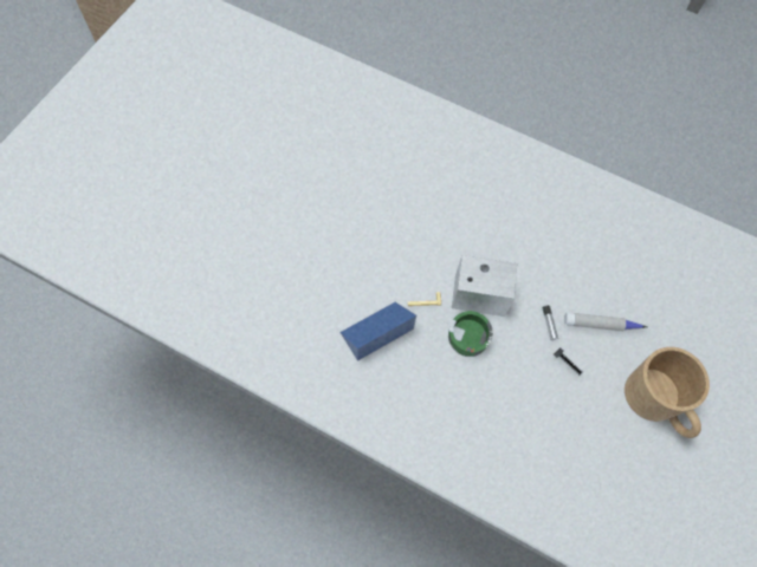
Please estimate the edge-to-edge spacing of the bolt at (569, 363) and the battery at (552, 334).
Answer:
around 10 mm
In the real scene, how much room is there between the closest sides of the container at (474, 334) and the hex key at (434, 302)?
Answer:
around 26 mm
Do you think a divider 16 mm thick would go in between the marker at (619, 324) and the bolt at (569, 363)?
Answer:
yes
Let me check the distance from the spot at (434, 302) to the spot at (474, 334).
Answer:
around 63 mm
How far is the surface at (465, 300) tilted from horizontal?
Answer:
around 90°
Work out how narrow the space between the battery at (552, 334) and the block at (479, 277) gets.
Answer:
around 45 mm
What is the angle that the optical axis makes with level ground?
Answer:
around 66°
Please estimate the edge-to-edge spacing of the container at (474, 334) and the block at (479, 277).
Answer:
around 8 mm
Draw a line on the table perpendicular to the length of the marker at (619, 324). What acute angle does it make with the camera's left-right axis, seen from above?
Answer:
around 89°
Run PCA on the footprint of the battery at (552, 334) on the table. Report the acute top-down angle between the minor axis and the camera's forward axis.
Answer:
around 82°
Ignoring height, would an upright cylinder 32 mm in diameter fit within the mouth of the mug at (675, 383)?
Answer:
yes
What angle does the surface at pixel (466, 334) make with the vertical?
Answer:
around 90°
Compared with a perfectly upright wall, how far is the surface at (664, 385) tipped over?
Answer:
around 90°
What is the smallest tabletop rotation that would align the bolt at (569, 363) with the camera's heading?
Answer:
around 48°
